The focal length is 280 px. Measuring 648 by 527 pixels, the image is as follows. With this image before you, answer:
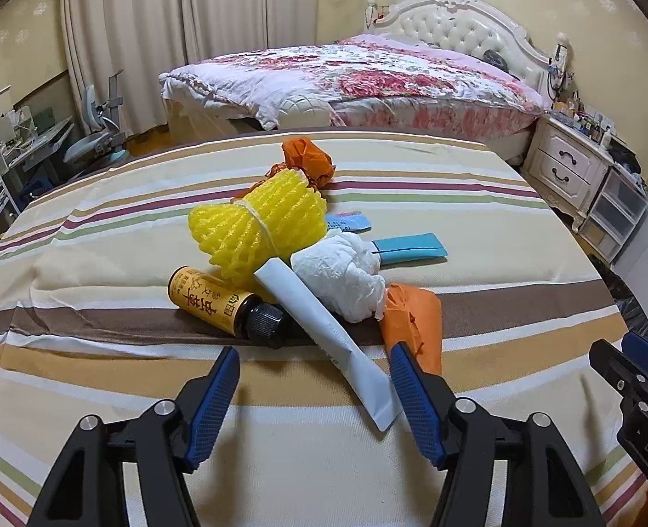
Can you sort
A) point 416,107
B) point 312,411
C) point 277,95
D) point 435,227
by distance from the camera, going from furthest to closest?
point 416,107
point 277,95
point 435,227
point 312,411

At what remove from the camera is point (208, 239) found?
124 millimetres

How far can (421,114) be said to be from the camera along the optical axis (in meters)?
0.637

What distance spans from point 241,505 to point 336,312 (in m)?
0.102

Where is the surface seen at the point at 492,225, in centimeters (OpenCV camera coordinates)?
(14.1, -3.4, 20.5)

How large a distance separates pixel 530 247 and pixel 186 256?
26.7 centimetres

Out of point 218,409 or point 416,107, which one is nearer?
point 218,409

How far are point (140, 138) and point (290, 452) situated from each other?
2.937m

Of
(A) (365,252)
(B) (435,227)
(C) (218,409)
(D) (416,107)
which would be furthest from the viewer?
(D) (416,107)

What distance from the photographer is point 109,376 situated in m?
0.116

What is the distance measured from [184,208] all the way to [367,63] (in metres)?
0.940

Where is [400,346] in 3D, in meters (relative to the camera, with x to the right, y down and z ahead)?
(0.031, 0.033, 0.107)

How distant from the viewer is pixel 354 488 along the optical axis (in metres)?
0.090

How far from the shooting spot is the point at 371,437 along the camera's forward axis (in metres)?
0.106

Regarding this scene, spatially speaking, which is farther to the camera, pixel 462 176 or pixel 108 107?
pixel 108 107

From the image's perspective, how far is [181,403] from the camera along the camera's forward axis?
0.072 metres

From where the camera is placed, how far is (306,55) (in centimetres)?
95.3

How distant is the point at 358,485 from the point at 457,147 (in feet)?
1.179

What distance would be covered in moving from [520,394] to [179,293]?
0.635ft

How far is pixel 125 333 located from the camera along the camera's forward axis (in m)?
0.136

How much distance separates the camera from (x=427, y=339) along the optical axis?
126 mm

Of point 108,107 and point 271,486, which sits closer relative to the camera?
point 271,486

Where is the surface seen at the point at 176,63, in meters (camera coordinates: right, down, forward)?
(-1.282, -1.813, 1.786)
